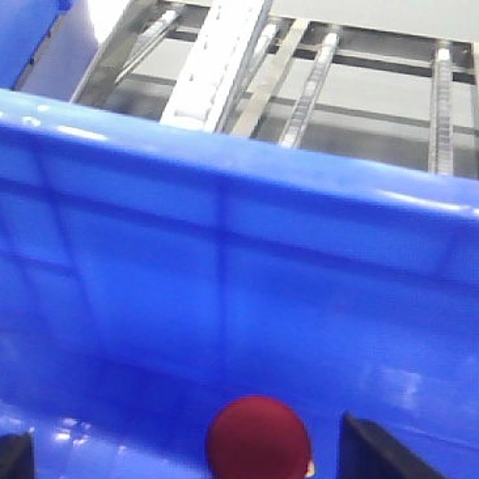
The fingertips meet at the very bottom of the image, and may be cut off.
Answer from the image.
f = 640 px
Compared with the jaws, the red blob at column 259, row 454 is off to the right.
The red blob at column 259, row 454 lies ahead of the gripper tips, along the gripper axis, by 0.09m.
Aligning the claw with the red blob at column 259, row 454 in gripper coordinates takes 0.03m right and 0.06m down.
